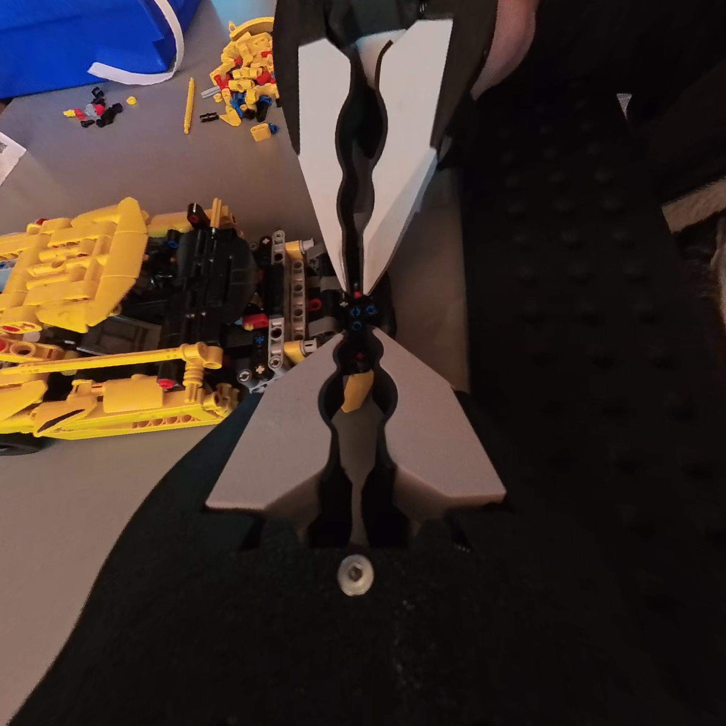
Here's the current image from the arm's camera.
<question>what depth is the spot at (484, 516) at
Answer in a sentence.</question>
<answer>The range from the camera to the spot at (484, 516) is 0.062 m.</answer>
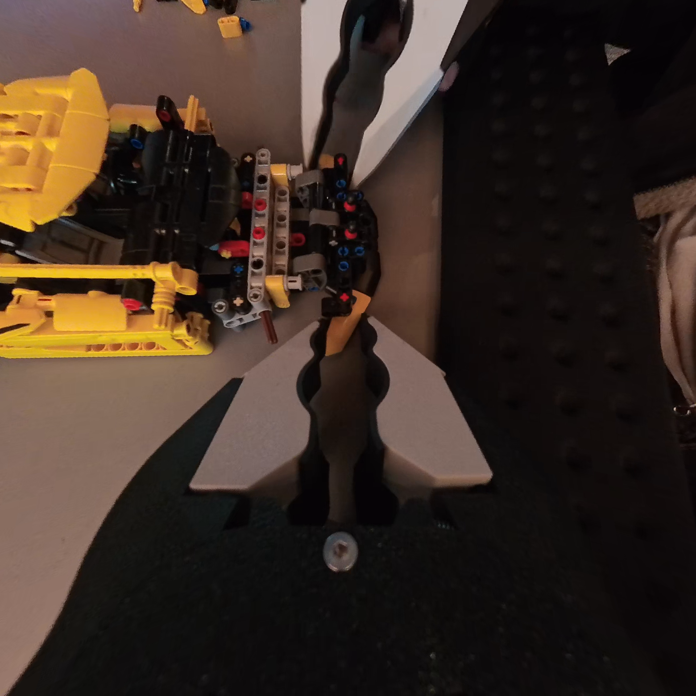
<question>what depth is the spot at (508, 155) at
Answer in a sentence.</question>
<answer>The range from the camera to the spot at (508, 155) is 0.162 m.</answer>
